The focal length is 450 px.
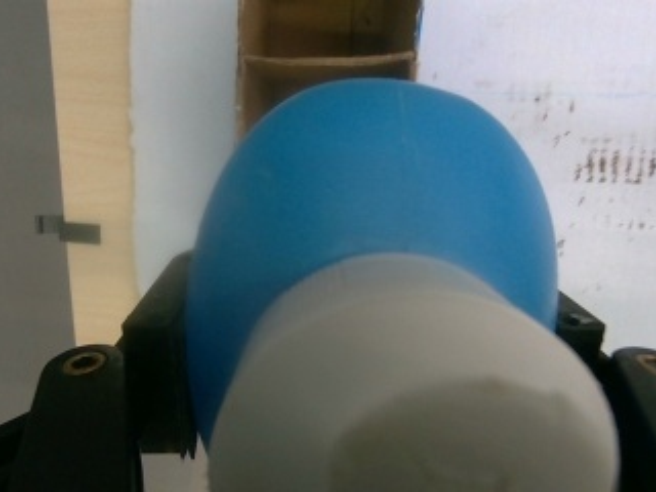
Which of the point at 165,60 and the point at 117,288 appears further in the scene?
the point at 117,288

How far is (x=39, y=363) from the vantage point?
1.08 metres

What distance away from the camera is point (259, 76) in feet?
0.83

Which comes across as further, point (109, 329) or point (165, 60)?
point (109, 329)

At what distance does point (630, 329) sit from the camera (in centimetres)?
46.2

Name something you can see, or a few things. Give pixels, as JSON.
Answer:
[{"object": "box", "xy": [326, 52]}, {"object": "white cap", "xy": [415, 408]}]

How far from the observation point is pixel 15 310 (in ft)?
3.42

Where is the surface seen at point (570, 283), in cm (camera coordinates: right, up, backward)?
(23.6, -3.7, -45.1)

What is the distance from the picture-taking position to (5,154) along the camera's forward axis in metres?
0.95

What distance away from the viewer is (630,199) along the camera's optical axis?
434 millimetres

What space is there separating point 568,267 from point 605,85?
168 millimetres

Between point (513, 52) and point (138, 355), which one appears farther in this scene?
point (513, 52)

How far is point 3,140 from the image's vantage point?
94.8 centimetres

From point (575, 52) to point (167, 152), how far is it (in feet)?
1.24

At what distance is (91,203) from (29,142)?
70.8cm

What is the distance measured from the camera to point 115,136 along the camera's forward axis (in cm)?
41.2

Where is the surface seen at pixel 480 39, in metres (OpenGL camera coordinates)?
(0.133, 0.181, -0.398)

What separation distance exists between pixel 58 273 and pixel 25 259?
86 mm
